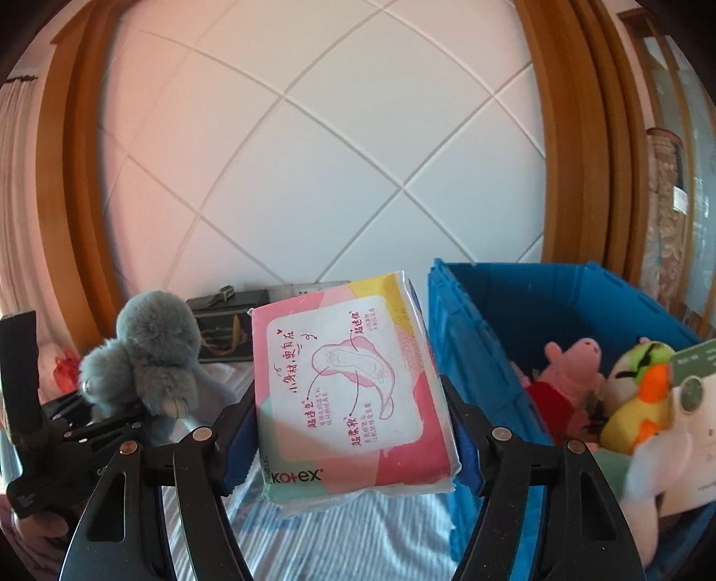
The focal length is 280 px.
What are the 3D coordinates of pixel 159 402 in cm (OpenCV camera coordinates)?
(-12.2, 6.2, 13.4)

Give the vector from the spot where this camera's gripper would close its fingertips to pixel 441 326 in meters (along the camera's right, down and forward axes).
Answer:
(0.125, -0.005, 0.252)

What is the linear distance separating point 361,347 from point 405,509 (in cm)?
38.7

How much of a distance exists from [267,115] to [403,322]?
0.709 meters

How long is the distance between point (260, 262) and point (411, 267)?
0.409 meters

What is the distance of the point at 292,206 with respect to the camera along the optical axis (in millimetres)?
660

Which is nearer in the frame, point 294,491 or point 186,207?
point 294,491

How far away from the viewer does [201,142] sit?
1.880 ft

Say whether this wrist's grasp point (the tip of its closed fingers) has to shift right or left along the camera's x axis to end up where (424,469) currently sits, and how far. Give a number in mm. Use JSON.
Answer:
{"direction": "right", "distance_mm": 21}

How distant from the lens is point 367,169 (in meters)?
0.621

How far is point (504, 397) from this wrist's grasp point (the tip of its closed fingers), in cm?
13.5

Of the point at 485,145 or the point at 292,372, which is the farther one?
the point at 485,145

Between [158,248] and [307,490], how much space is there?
34.97 inches

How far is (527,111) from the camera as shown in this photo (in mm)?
519

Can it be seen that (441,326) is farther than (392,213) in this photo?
No

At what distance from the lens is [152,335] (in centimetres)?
14.1

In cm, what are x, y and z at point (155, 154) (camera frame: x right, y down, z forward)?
(-58.7, -44.5, 57.1)

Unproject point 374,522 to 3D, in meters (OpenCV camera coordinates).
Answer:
(0.032, 0.324, 0.315)

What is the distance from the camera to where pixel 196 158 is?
0.592 meters

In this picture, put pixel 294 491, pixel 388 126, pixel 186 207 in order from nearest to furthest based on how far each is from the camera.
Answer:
pixel 294 491, pixel 388 126, pixel 186 207

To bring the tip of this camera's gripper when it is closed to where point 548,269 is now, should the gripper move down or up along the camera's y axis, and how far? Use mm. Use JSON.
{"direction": "up", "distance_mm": 106}

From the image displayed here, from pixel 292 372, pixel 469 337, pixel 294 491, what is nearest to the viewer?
pixel 294 491

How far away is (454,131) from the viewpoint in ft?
1.872

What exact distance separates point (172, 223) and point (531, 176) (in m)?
1.050

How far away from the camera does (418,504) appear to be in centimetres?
33.5

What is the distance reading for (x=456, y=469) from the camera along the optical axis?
0.071m

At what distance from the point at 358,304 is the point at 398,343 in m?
0.022
